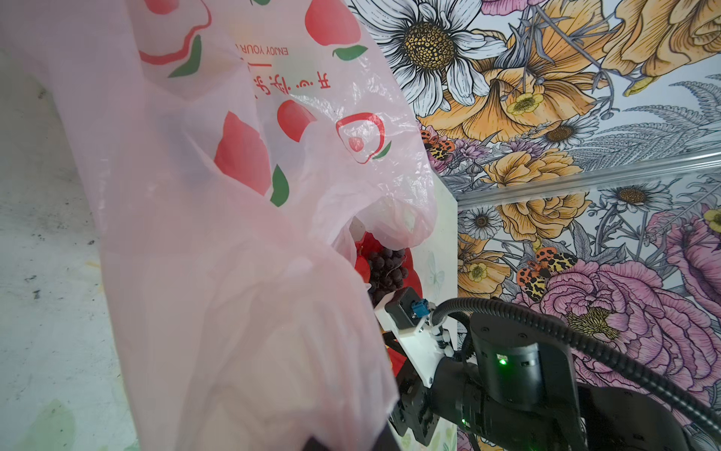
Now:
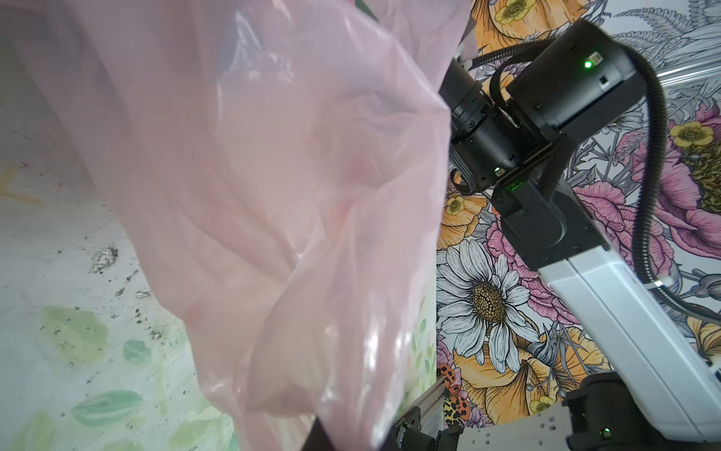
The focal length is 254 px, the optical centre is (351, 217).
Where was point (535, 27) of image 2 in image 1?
[547, 117]
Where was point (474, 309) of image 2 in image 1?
hidden
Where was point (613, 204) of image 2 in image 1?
[649, 286]
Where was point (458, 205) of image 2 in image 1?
[481, 271]
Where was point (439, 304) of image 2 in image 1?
hidden
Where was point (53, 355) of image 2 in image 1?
[118, 400]
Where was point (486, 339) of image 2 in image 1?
hidden
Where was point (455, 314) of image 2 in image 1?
hidden
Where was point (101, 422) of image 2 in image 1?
out of view
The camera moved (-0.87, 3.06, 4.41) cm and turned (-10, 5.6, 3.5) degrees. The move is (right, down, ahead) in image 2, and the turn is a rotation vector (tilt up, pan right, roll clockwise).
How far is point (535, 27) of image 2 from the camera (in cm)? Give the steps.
Match in image 1: (547, 117)
Lens distortion: small, but non-square pixels can throw off triangulation
Depth by eye ≈ 52.7 cm
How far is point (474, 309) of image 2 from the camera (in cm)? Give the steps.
Match in image 1: hidden, so can't triangulate
Depth by eye ≈ 75.3 cm
